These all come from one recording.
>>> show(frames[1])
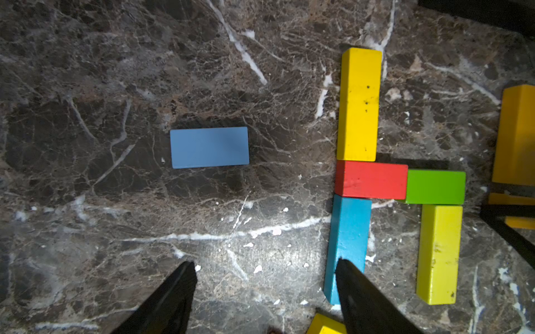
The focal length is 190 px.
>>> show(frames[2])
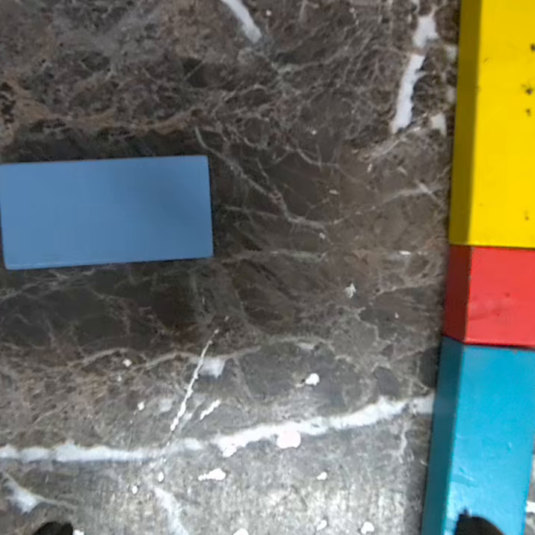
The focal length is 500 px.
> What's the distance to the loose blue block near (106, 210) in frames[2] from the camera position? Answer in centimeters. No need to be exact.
15 centimetres
